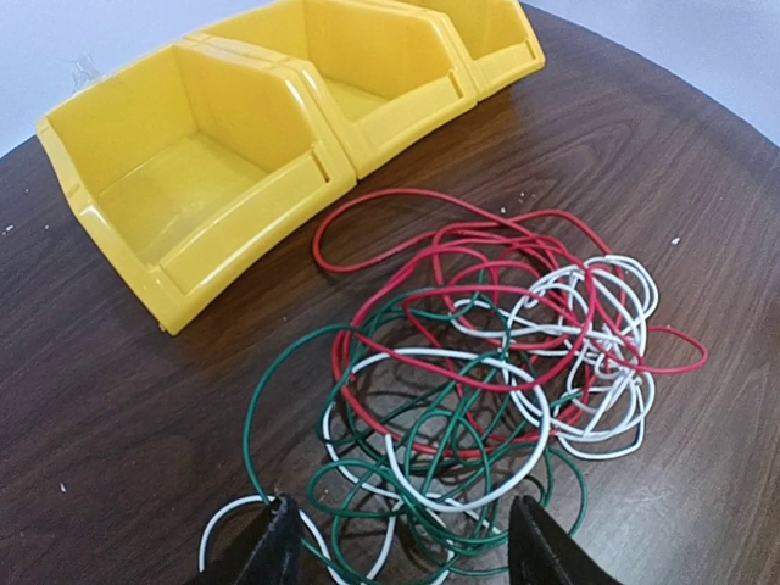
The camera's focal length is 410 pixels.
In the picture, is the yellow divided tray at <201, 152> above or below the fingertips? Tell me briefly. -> The yellow divided tray at <201, 152> appears above the fingertips in the picture.
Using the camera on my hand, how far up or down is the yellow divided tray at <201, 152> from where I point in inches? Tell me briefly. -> Offset is 3 inches up.
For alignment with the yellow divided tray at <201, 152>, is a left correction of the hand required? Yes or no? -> Yes.
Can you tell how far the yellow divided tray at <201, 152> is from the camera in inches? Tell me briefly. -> Roughly 10 inches.
